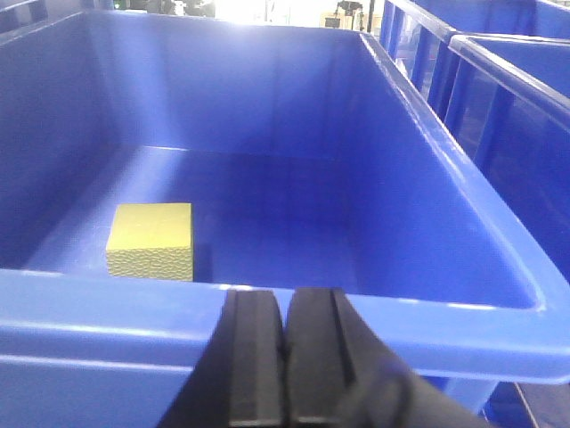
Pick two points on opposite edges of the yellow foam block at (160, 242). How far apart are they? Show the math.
True size ≈ 5.8 cm
Opposite edges: (108, 242), (192, 242)
Size in the image = 192 − 108 = 84 px
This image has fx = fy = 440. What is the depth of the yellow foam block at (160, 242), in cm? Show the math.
Distance = focal length × true size / size in the image = 440 × 5.8 / 84 = 30.4 cm
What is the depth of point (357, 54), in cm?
50.4
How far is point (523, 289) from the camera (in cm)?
16.5
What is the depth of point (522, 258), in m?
0.174
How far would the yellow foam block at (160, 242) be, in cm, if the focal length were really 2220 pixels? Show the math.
Distance = focal length × true size / size in the image = 2220 × 5.8 / 84 = 153.3 cm
